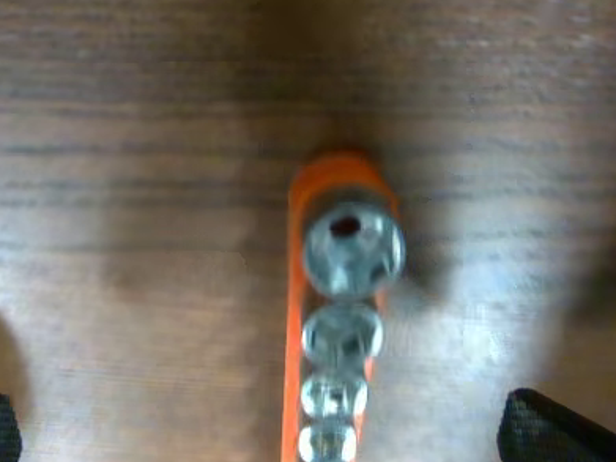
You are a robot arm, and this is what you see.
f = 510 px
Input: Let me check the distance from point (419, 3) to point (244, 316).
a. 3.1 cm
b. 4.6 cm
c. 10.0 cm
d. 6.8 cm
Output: d.
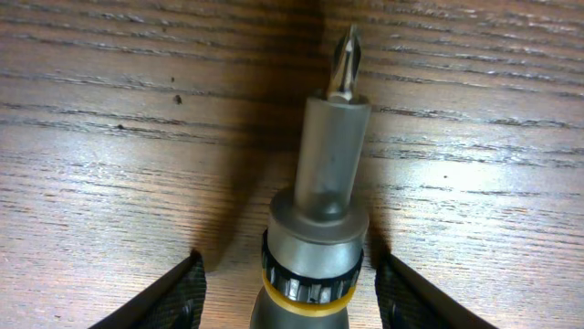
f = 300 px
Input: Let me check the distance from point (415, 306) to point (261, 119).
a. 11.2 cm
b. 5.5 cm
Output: b.
